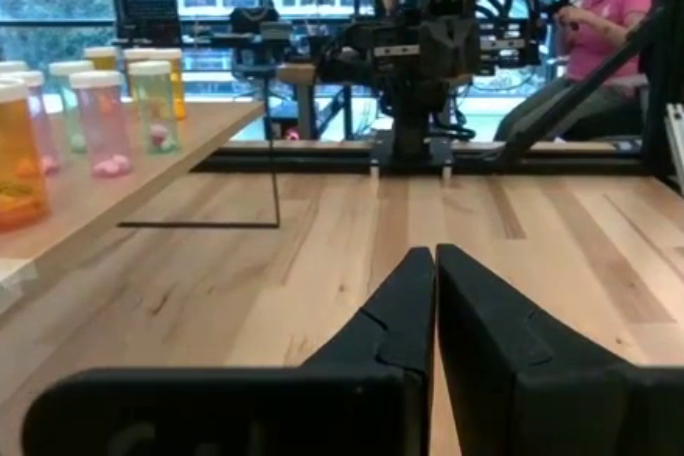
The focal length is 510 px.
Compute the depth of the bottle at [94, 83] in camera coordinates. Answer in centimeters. 28.9 cm.
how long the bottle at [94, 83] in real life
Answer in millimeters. 62 mm.
